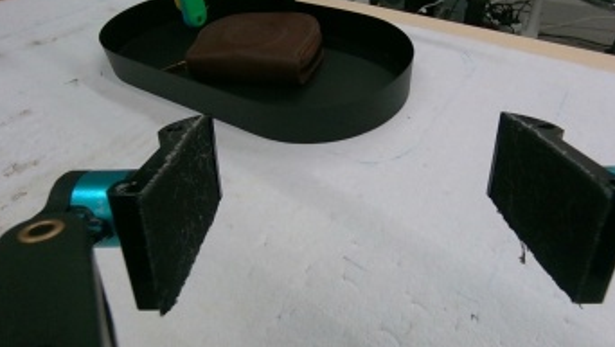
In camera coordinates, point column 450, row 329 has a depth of 0.167 m.
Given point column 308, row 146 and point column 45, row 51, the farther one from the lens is point column 45, row 51.
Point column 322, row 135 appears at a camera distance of 0.259 m.
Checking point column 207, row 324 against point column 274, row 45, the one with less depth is point column 207, row 324.
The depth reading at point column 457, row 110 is 0.278 m.
